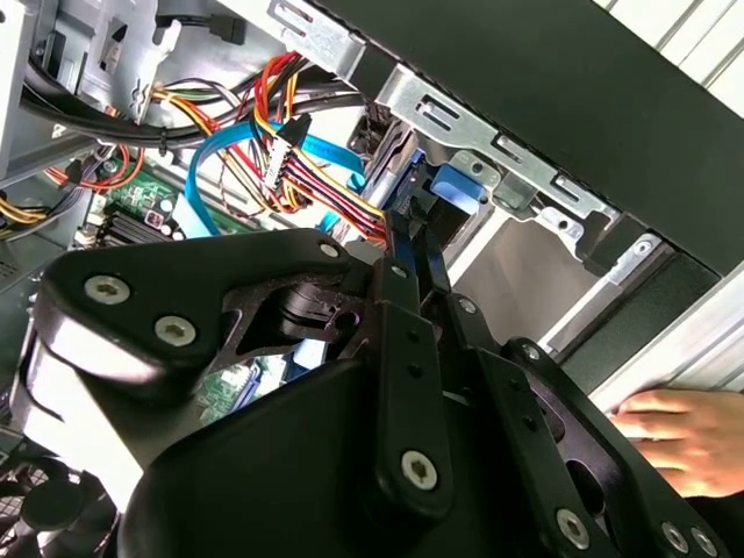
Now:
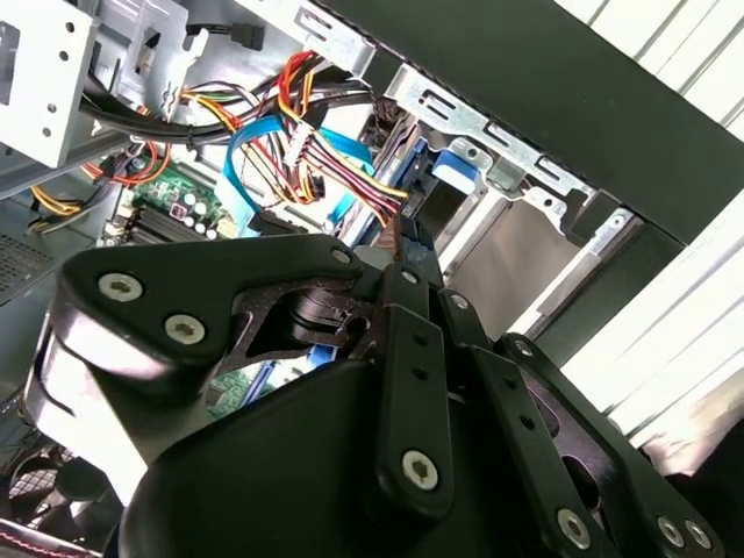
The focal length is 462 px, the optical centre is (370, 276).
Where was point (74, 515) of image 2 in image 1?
[42, 546]
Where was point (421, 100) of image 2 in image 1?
[419, 107]
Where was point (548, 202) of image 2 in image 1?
[562, 224]
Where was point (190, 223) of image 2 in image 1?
[167, 232]
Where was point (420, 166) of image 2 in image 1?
[417, 179]
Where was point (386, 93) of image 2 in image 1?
[377, 99]
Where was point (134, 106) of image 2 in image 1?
[100, 106]
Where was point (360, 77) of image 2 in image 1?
[347, 79]
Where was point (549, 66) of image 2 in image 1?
[571, 69]
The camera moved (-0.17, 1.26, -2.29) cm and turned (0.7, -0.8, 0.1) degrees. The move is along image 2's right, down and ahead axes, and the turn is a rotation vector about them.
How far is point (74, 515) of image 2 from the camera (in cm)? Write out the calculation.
Match in image 1: (42, 546)
Lens distortion: small
Without the rotation = (42, 546) rotated by (-0.7, 0.8, -0.1) degrees = (50, 552)
Disparity in y = 552 - 515 = 37 px
Pixels from centre = 552 - 276 = 276 px
Depth = (focal length · move down - pixels from centre · move ahead) / disparity = (462 · 1.26 - 276 · (-2.29)) / 37 = (582.12 - (-632.04)) / 37 = 1214.16 / 37 = 32.8 cm
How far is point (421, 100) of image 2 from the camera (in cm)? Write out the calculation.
Match in image 1: (419, 107)
Lens distortion: small
Without the rotation = (419, 107) rotated by (-0.7, 0.8, -0.1) degrees = (425, 113)
Disparity in y = 113 - 100 = 13 px
Pixels from centre = 113 - 276 = -163 px
Depth = (focal length · move down - pixels from centre · move ahead) / disparity = (462 · 1.26 - (-163) · (-2.29)) / 13 = (582.12 - 373.27) / 13 = 208.85 / 13 = 16.1 cm
